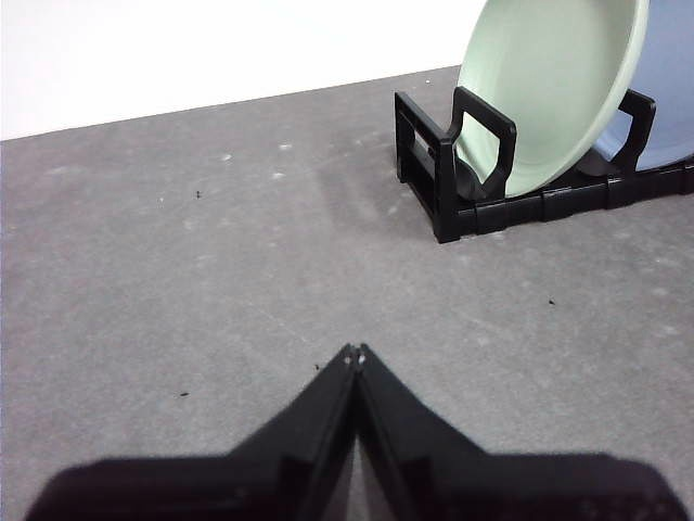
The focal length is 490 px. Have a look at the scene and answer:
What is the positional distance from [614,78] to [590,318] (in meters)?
0.141

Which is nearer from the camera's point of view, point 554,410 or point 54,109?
point 554,410

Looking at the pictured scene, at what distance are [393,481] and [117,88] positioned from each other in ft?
2.307

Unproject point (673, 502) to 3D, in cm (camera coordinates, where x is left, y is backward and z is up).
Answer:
(-3.4, -5.3, -2.6)

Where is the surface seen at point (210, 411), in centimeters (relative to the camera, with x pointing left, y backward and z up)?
(7.4, -25.5, -7.8)

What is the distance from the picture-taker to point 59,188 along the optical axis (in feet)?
1.643

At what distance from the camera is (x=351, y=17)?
0.676 metres

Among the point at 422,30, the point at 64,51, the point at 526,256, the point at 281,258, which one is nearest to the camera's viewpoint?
the point at 526,256

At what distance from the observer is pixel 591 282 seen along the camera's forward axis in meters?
0.309

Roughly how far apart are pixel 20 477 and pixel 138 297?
5.17 inches

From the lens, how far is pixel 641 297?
0.961 feet

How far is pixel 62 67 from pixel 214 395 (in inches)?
21.99

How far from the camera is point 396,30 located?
27.59 inches

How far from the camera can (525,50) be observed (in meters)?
0.397

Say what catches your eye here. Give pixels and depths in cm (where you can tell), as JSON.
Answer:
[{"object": "rack", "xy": [455, 175]}, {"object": "green plate", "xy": [548, 88], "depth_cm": 36.8}, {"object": "blue plate", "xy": [664, 81], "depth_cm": 39.5}]

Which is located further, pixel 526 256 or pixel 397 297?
pixel 526 256

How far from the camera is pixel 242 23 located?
646mm

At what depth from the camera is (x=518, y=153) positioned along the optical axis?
38.6cm
